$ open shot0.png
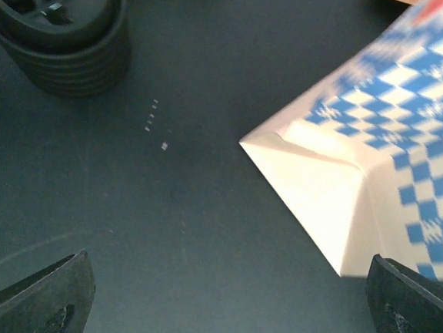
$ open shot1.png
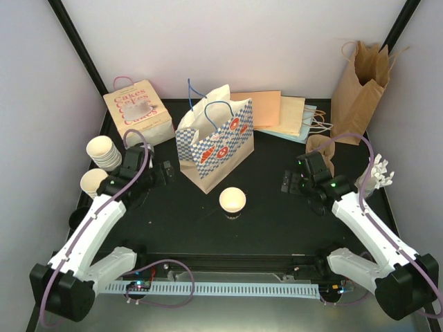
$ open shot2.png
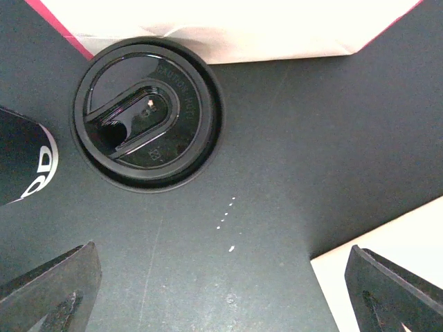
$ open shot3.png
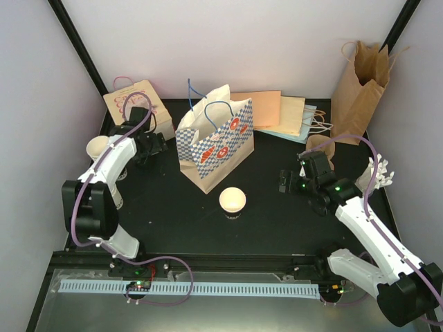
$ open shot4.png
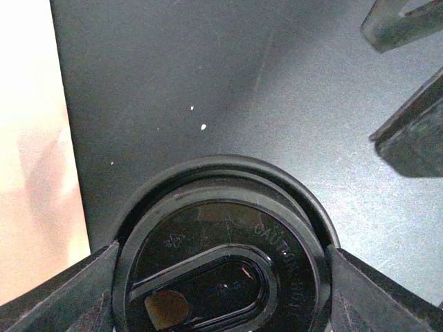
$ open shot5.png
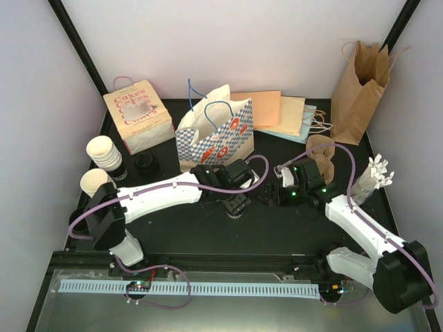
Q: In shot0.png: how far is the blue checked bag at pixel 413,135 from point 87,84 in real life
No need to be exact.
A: Roughly 226mm
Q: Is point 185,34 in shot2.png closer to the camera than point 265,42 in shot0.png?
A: Yes
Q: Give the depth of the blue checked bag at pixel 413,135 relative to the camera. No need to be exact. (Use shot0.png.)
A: Roughly 169mm
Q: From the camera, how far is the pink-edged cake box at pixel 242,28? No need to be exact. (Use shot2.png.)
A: Roughly 161mm
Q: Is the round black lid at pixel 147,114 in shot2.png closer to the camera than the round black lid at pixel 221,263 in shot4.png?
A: No
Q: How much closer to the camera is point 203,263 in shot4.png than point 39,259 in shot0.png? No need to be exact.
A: 137mm
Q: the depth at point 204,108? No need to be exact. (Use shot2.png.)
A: Roughly 143mm
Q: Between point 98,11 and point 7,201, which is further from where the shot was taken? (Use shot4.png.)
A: Point 98,11
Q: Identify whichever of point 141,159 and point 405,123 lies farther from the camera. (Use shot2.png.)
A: Point 405,123
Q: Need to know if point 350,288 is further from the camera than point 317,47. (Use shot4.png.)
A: No
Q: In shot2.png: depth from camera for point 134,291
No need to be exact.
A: Roughly 218mm
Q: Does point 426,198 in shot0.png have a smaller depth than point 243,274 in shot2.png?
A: Yes
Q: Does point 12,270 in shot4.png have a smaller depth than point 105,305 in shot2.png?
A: Yes
